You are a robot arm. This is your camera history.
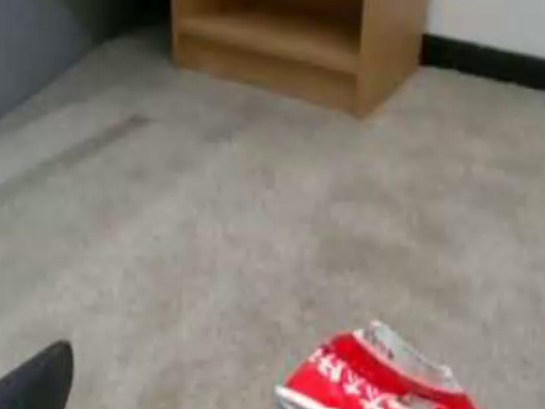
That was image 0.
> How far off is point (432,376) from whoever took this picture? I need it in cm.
46.0 centimetres
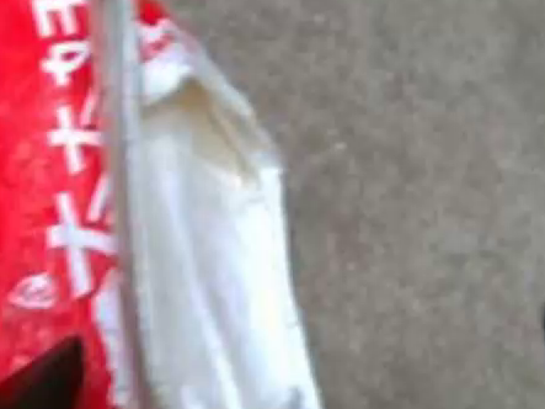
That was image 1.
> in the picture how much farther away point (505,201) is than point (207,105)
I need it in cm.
4.8 centimetres
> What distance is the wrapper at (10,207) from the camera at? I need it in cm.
13.9 centimetres
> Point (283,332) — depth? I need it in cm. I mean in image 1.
14.1 centimetres
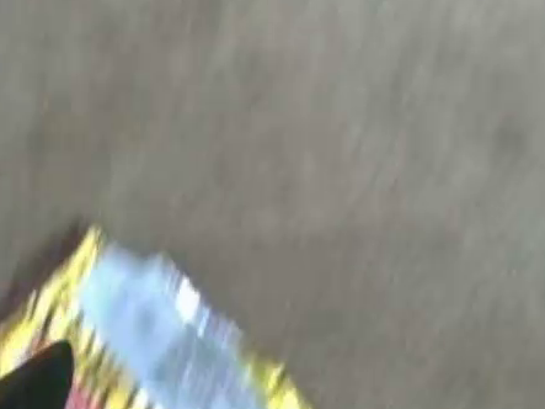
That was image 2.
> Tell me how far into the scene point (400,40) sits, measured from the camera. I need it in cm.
27.6 centimetres
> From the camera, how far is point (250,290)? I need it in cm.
23.5 centimetres
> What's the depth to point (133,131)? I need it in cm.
24.0 centimetres
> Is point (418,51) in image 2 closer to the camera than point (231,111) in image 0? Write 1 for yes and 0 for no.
1
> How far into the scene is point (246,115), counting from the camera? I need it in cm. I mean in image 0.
101.4 centimetres
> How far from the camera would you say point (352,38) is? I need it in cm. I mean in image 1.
20.9 centimetres
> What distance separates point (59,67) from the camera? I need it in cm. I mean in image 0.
112.5 centimetres
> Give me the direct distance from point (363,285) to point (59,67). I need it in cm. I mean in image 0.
72.4 centimetres
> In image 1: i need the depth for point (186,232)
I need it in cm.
13.6 centimetres
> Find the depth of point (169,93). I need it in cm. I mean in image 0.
108.0 centimetres
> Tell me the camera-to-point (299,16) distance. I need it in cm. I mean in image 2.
26.7 centimetres
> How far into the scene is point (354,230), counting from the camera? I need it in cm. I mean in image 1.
17.6 centimetres
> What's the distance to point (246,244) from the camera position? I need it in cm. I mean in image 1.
14.7 centimetres
